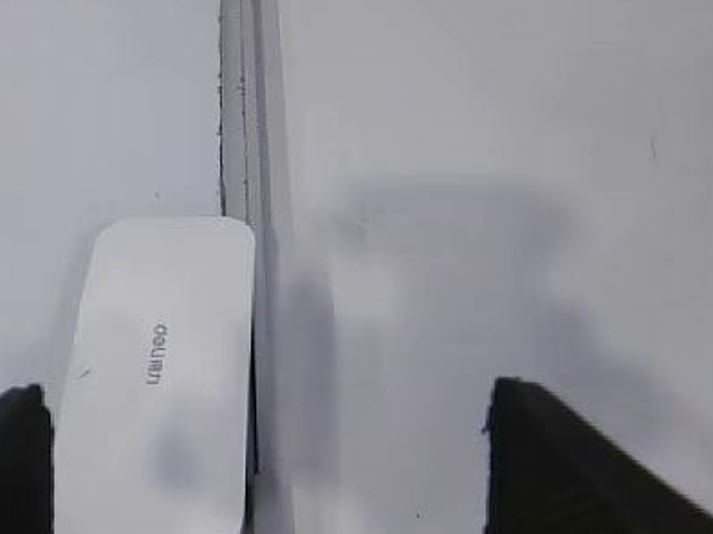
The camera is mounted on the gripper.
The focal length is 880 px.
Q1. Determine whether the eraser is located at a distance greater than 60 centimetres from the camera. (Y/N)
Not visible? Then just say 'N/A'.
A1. N

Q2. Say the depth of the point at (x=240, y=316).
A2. Approx. 29.7 centimetres

